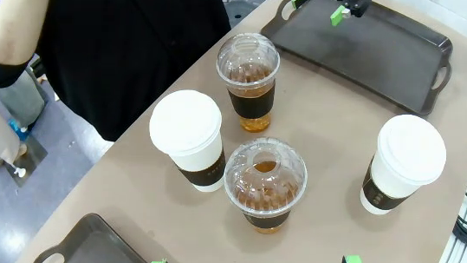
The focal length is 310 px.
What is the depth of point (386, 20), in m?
0.653
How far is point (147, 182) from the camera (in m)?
0.529
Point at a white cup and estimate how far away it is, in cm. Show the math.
Pixel: (184, 122)
Edge pixels: (154, 144), (221, 139)
Size in the image = √((221 - 154)² + (144 - 139)²) = 67 px
Actual size ≈ 8.4 cm
Depth = focal length · actual size / size in the image = 310 · 8.4 / 67 = 38.9 cm
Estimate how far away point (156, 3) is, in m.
0.513
